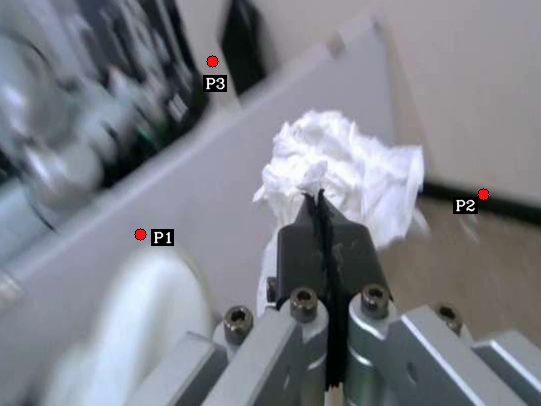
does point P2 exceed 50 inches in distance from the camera No
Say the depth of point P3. 59.8 inches
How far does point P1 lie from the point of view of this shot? 20.5 inches
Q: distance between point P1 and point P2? 29.7 inches
